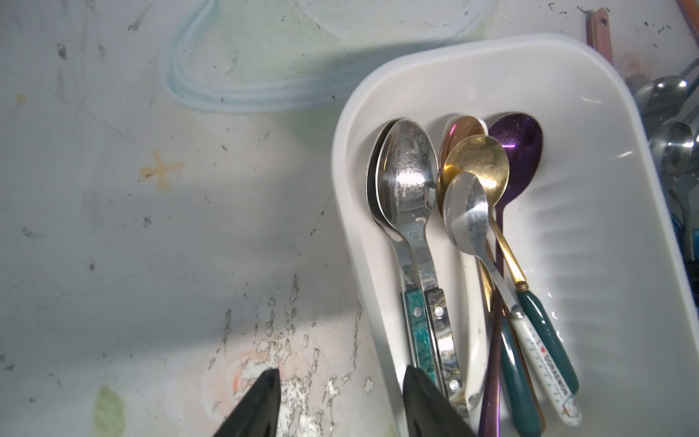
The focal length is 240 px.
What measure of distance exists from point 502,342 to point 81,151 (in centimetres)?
28.2

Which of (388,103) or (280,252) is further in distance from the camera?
(280,252)

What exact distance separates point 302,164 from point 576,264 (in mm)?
194

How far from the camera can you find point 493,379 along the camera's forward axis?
156 millimetres

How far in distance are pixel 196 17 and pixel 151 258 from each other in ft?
0.479

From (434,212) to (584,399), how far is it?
158 millimetres

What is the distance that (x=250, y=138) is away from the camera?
0.158 metres

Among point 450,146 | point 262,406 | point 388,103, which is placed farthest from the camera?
point 450,146

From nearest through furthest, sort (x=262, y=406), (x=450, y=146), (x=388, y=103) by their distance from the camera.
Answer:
(x=262, y=406), (x=388, y=103), (x=450, y=146)

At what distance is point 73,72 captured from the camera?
146mm

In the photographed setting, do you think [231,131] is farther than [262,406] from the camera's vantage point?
Yes

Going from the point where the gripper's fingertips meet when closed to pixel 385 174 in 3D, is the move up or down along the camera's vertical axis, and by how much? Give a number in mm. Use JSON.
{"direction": "up", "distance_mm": 80}

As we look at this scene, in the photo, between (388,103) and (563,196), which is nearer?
(388,103)

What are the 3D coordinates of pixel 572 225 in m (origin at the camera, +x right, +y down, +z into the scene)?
(0.152, -0.004, 0.162)

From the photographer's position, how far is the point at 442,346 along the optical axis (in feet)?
0.508

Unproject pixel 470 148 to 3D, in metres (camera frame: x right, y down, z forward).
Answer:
(0.076, -0.046, 0.145)

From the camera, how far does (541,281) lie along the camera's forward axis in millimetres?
182

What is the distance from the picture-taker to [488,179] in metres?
0.146

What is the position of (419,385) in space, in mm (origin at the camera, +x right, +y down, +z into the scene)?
(25, 47, 79)

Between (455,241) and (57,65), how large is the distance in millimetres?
256

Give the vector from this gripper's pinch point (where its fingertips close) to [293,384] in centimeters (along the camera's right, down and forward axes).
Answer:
(-3.1, 4.0, 5.9)

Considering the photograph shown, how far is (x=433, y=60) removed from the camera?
110 mm

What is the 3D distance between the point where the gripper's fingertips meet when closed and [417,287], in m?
0.080

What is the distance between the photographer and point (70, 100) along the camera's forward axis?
0.145 m

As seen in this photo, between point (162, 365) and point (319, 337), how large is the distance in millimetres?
92

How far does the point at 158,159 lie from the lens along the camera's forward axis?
15.0cm

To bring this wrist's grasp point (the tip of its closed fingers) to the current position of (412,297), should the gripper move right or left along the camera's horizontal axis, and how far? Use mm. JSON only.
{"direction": "right", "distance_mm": 43}
